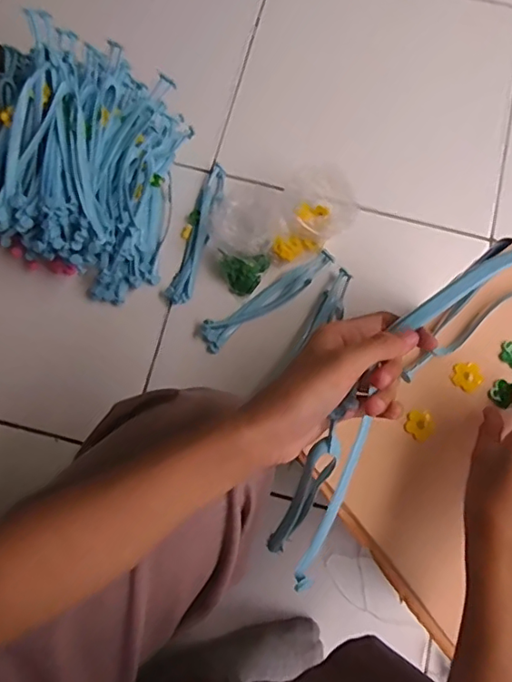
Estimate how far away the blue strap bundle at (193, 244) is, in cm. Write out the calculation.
Edge pixels: (220, 165), (174, 304)
Real span ≈ 19.5 cm
Apparent span = √((220 − 174)² + (304 − 165)²) = 146 px
Focal length ≈ 540 px
Depth = focal length × real span ÷ apparent span = 540 × 19.5 ÷ 146 = 72.1 cm
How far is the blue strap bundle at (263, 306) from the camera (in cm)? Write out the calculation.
Edge pixels: (203, 341), (328, 253)
Real span ≈ 20.1 cm
Apparent span = √((328 − 203)² + (341 − 253)²) = 153 px
Depth = focal length × real span ÷ apparent span = 540 × 20.1 ÷ 153 = 70.9 cm
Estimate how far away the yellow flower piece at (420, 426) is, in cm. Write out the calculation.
Edge pixels: (418, 410), (418, 441)
Real span ≈ 2.5 cm
Apparent span = 441 − 410 = 31 px
Depth = focal length × real span ÷ apparent span = 540 × 2.5 ÷ 31 = 43.5 cm
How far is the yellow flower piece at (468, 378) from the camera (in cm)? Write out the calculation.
Edge pixels: (450, 378), (483, 378)
Real span ≈ 2.7 cm
Apparent span = 483 − 450 = 33 px
Depth = focal length × real span ÷ apparent span = 540 × 2.7 ÷ 33 = 44.2 cm
